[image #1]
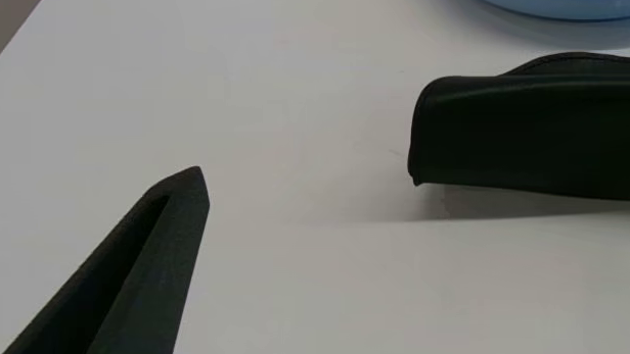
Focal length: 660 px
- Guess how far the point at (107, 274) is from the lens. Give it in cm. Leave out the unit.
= 9.6
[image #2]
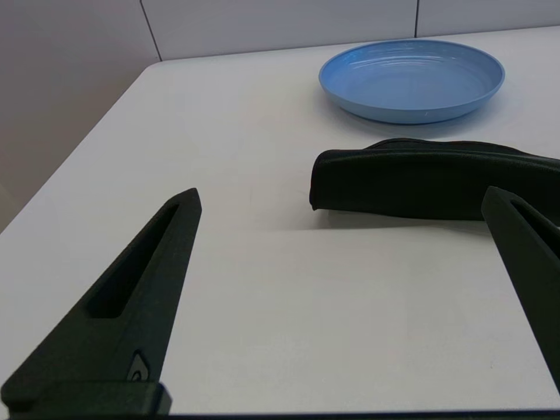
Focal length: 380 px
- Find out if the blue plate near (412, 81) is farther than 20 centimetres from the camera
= Yes
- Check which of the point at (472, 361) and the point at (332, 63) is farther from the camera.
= point at (332, 63)
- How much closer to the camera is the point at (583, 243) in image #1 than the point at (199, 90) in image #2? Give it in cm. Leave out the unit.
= 26.6
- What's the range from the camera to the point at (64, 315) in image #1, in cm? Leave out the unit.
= 8.8
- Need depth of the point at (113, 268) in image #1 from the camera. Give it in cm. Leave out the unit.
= 9.8
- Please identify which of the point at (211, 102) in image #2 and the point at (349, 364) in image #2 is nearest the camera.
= point at (349, 364) in image #2
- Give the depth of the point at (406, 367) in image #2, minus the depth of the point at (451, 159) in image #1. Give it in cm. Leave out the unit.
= -6.9
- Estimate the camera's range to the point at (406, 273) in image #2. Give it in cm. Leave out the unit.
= 23.6
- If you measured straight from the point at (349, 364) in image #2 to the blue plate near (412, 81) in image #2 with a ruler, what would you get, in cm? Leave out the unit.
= 35.5
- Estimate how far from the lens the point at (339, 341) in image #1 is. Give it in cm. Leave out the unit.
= 23.8
